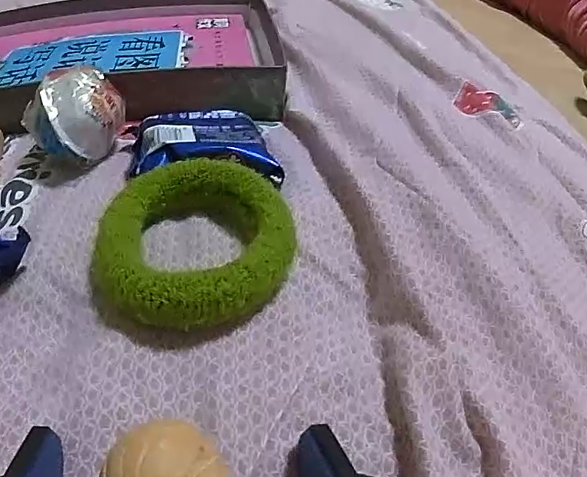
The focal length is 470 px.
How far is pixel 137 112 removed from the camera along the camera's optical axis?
10.90 inches

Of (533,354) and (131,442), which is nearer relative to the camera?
(131,442)

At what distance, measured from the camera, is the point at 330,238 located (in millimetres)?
193

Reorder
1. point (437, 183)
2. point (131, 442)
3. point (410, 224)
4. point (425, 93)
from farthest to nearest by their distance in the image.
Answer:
point (425, 93) → point (437, 183) → point (410, 224) → point (131, 442)

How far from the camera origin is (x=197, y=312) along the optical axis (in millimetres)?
138

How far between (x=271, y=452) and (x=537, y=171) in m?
0.25

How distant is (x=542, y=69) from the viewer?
510 mm

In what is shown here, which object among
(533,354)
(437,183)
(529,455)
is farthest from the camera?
(437,183)

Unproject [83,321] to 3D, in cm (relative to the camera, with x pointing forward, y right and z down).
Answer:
(14.4, -7.0, 2.7)

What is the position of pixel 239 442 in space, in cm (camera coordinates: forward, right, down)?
(12.0, -1.4, 5.6)

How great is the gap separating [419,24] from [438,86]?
0.20m

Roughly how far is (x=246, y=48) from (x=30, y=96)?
0.609ft

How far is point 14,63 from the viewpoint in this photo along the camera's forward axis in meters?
0.35

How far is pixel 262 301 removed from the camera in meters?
0.15

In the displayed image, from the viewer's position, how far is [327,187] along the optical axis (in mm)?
225

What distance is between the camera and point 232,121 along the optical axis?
0.23m

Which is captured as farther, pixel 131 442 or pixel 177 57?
pixel 177 57

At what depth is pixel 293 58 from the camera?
14.15 inches

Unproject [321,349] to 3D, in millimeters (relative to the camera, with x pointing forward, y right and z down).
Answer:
(150, 10, 36)

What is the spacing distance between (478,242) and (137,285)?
14.7 centimetres

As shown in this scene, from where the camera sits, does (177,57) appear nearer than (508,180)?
No

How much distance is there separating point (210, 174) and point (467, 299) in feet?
0.37

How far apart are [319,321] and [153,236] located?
7.2cm
